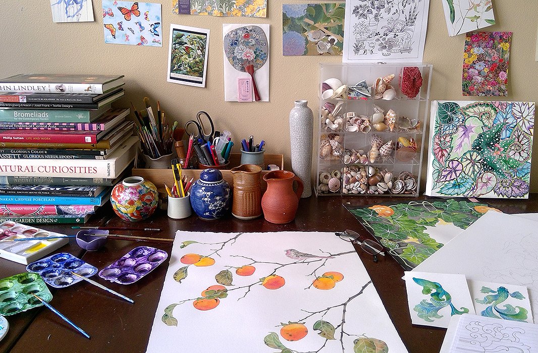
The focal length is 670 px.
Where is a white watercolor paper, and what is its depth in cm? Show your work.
Position in the image: (263, 304)
Endpoints: (162, 293), (379, 300)
Apparent size = √((379 − 162)² + (300 − 293)²) = 217 px
Real size ≈ 41.8 cm
Depth = focal length × real size ÷ apparent size = 670 × 41.8 ÷ 217 = 129.1 cm
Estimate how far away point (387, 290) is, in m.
1.320
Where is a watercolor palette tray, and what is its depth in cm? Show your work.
Position in the image: (62, 270)
Endpoints: (26, 269), (97, 270)
Apparent size = √((97 − 26)² + (270 − 269)²) = 71 px
Real size ≈ 14.3 cm
Depth = focal length × real size ÷ apparent size = 670 × 14.3 ÷ 71 = 134.9 cm
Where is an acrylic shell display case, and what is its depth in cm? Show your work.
Position in the image: (367, 134)
Endpoints: (359, 195), (381, 63)
Apparent size = √((381 − 359)² + (195 − 63)²) = 134 px
Real size ≈ 34.8 cm
Depth = focal length × real size ÷ apparent size = 670 × 34.8 ÷ 134 = 174.0 cm
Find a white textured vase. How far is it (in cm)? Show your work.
Position in the image: (301, 142)
Endpoints: (300, 101), (304, 196)
Apparent size = √((304 − 300)² + (196 − 101)²) = 95 px
Real size ≈ 24.0 cm
Depth = focal length × real size ÷ apparent size = 670 × 24.0 ÷ 95 = 169.3 cm
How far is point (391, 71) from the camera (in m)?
1.726
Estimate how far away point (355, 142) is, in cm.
176.8
